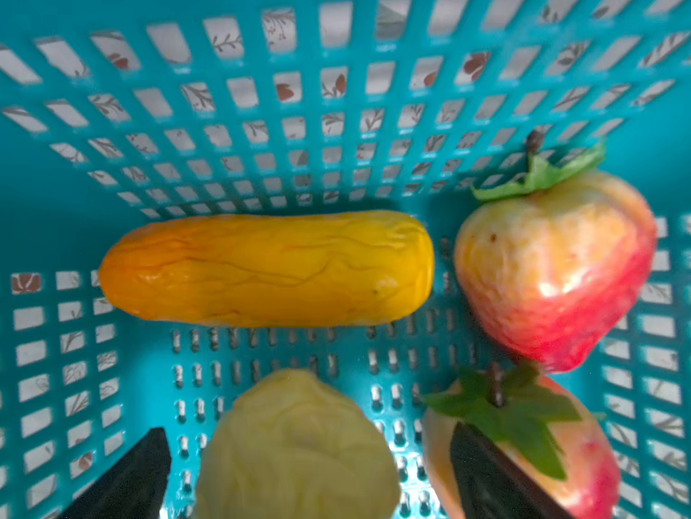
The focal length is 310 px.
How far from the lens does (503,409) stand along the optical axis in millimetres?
114

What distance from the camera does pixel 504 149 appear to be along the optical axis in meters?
0.111

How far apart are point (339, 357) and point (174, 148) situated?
0.336ft

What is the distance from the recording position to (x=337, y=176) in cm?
11.4

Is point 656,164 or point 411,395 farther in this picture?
point 411,395

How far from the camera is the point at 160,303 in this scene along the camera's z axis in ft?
0.328

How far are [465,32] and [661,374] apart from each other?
131 mm

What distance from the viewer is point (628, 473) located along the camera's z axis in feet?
0.440

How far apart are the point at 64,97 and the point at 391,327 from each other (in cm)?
13.4

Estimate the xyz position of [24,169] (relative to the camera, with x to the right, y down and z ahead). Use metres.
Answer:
(-0.088, -0.023, 0.076)

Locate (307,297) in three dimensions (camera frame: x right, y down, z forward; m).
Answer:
(-0.013, 0.012, 0.103)

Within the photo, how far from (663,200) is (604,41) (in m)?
0.072

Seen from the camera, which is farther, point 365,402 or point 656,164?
point 365,402

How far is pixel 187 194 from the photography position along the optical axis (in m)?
0.109

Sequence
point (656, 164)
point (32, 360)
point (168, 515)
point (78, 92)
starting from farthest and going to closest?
point (168, 515) → point (656, 164) → point (32, 360) → point (78, 92)

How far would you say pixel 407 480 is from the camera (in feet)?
0.476

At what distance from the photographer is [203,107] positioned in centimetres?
7.3

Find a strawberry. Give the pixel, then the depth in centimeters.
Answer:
[541,460], 9.9 centimeters
